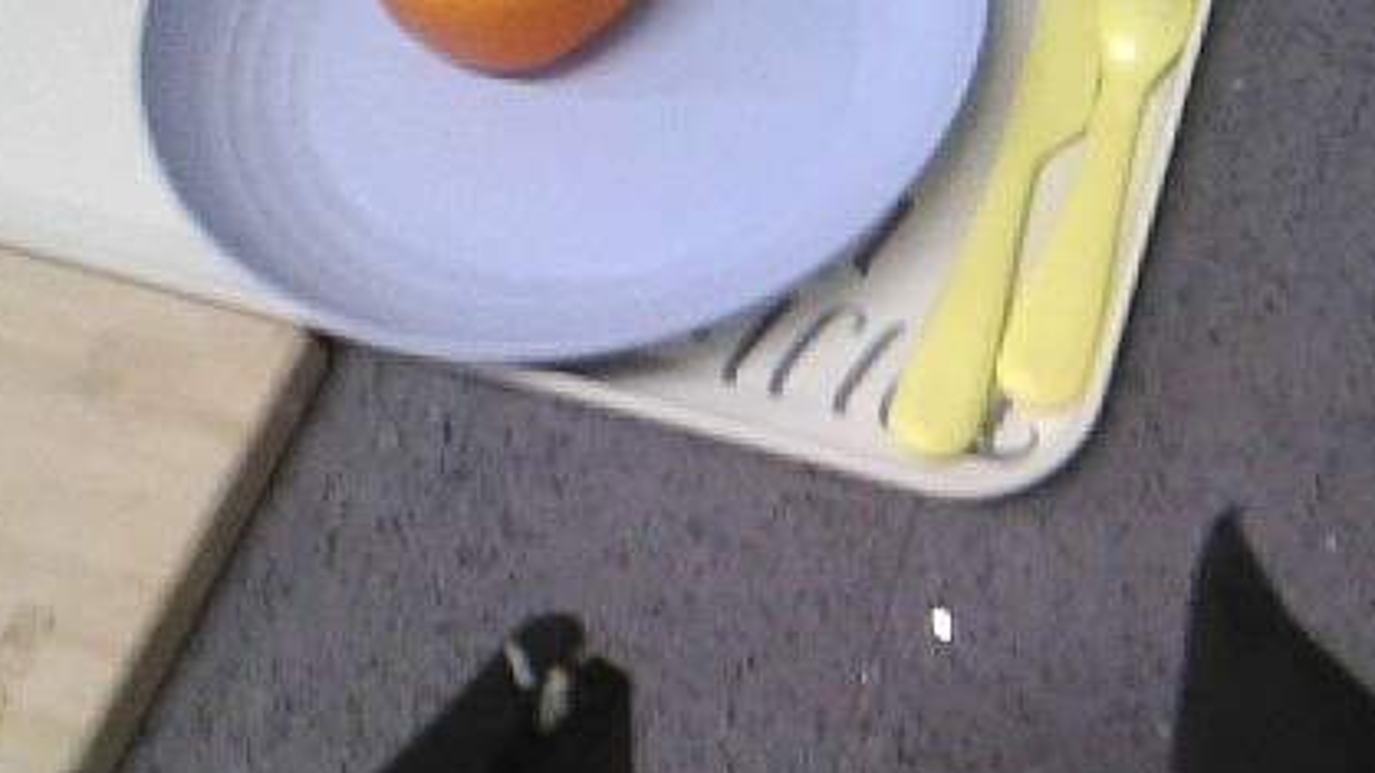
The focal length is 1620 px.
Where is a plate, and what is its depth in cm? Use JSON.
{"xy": [603, 202], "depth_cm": 42.6}
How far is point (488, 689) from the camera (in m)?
0.099
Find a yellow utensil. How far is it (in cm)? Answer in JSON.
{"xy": [942, 399], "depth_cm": 38.8}
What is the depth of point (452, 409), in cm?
40.0
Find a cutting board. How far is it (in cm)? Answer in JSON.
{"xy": [50, 439], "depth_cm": 38.8}
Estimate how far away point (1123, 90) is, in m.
0.429
